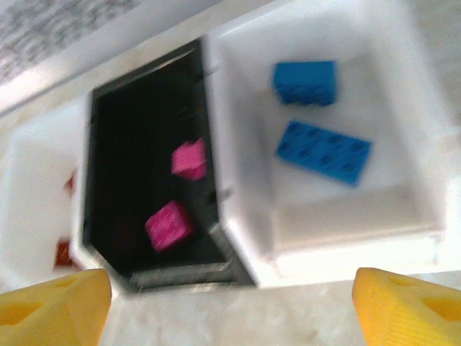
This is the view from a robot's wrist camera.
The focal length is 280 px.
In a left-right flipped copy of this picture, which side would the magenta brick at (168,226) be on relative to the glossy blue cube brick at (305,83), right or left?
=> Right
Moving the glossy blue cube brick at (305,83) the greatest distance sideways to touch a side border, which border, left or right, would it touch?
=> Left
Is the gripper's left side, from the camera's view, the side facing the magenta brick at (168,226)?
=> Yes
